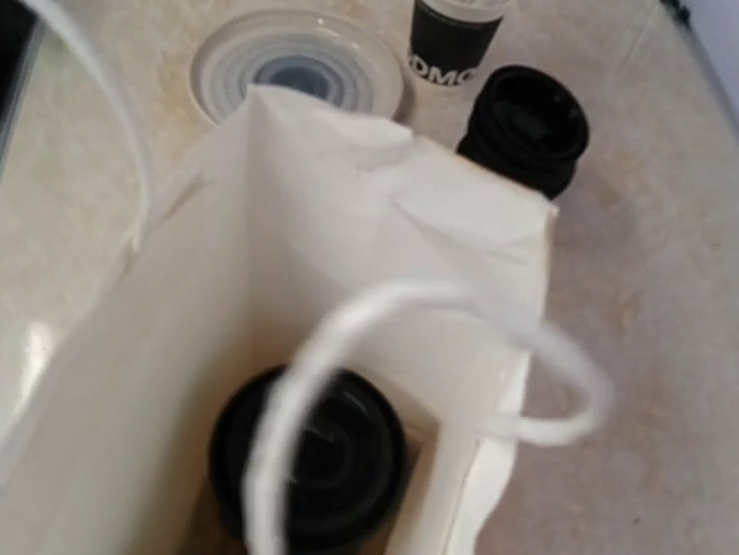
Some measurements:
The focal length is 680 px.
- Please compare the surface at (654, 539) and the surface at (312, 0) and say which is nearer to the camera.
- Should be the surface at (654, 539).
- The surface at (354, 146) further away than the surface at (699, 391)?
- No
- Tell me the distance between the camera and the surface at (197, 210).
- Roughly 22.0 cm from the viewpoint.
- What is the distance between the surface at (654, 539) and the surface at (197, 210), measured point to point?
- ~37.9 cm
